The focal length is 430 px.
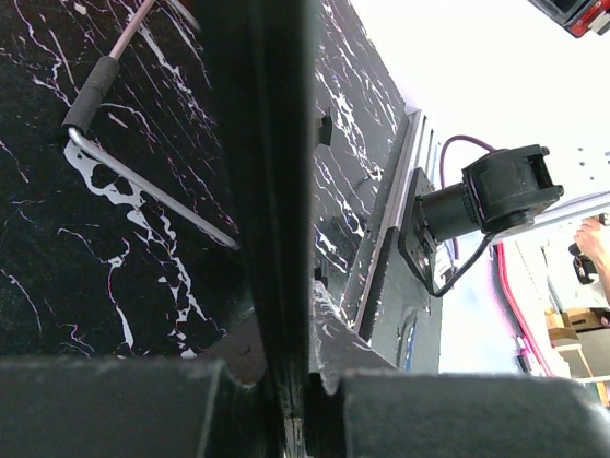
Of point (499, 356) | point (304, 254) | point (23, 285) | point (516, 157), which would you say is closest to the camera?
point (304, 254)

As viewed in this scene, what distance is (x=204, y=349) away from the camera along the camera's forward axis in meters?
0.087

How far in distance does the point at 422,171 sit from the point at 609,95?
36.0 centimetres

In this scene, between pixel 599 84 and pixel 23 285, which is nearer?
pixel 23 285

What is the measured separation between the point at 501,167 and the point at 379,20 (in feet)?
1.195

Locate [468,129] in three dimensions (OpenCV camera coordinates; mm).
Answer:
(299, -181, 783)

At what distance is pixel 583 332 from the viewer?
10.978ft

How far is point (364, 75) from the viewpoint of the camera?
0.579 meters

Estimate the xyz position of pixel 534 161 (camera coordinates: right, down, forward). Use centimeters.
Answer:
(25.0, -7.4, 46.6)

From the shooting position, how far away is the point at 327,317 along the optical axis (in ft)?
0.360

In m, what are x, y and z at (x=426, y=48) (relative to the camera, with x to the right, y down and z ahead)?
(0.203, -0.300, 0.713)

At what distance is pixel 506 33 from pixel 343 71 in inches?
12.94

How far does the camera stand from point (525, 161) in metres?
0.462

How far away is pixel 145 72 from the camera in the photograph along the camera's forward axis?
0.250 meters

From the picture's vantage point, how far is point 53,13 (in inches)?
8.32

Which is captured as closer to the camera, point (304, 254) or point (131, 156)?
point (304, 254)

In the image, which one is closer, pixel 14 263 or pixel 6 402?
pixel 6 402

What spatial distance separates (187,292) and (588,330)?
13.003 ft

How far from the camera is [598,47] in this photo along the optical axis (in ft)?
2.143

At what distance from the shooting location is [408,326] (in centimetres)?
42.3

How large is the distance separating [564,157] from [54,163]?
0.478 meters

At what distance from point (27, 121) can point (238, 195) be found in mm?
181

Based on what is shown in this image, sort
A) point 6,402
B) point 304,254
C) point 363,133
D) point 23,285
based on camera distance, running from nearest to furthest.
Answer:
point 6,402, point 304,254, point 23,285, point 363,133
